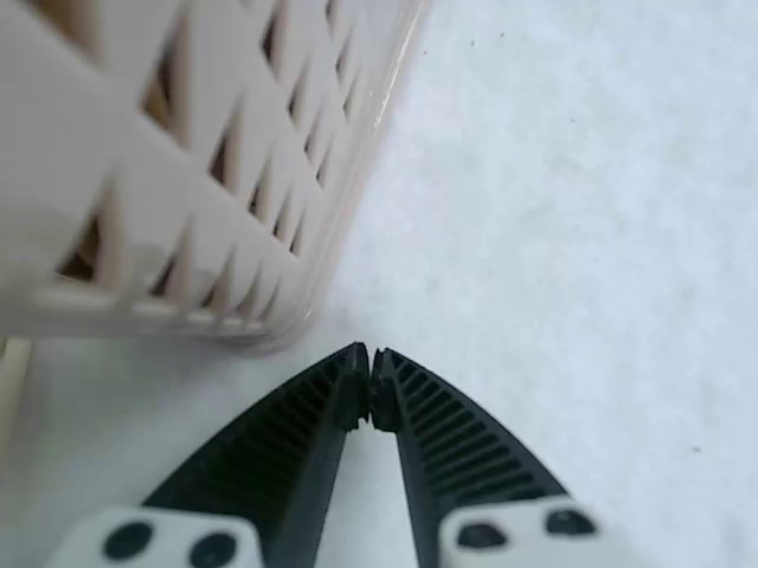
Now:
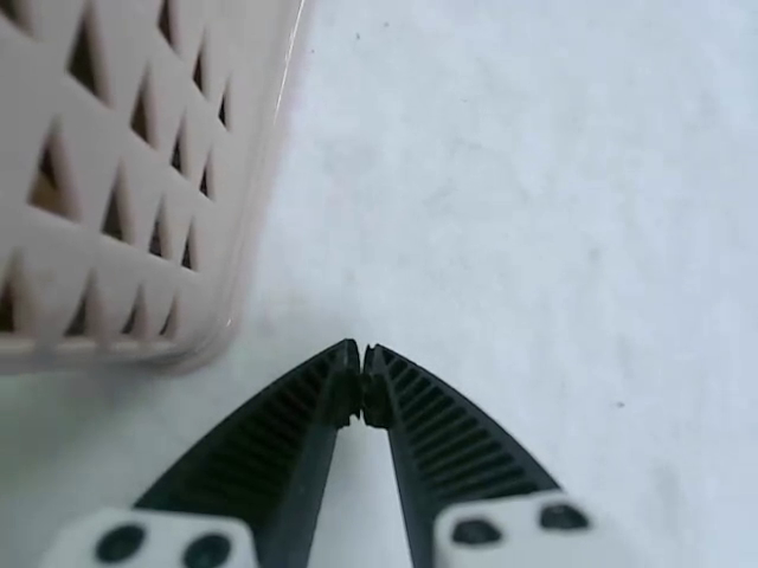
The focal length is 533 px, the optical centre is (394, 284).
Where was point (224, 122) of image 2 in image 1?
[345, 111]
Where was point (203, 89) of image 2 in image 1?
[339, 78]
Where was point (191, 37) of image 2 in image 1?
[344, 26]
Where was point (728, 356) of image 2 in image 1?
out of view
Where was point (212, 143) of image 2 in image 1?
[332, 132]
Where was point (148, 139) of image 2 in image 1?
[293, 121]
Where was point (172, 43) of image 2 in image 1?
[330, 30]
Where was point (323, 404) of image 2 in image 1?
on the gripper
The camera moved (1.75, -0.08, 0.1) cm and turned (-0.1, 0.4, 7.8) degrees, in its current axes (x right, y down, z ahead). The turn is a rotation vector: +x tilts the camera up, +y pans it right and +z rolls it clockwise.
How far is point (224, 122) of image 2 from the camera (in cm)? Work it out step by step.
Match in image 1: (345, 111)
Lens distortion: small
Without the rotation = (345, 111) rotated by (0.1, -0.4, -7.8) degrees = (318, 118)
Disparity in x = 318 - 224 = 94 px
Pixels from centre = 318 - 394 = -76 px
Depth = (focal length * move right - pixels from centre * move ahead) / disparity = (533 * 1.75 - (-76) * 0.1) / 94 = (932.75 - (-7.6)) / 94 = 940.35 / 94 = 10.0 cm
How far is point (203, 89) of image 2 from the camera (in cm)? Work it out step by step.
Match in image 1: (339, 78)
Lens distortion: small
Without the rotation = (339, 78) rotated by (0.1, -0.4, -7.8) degrees = (308, 86)
Disparity in x = 308 - 203 = 105 px
Pixels from centre = 308 - 394 = -86 px
Depth = (focal length * move right - pixels from centre * move ahead) / disparity = (533 * 1.75 - (-86) * 0.1) / 105 = (932.75 - (-8.6)) / 105 = 941.35 / 105 = 9.0 cm
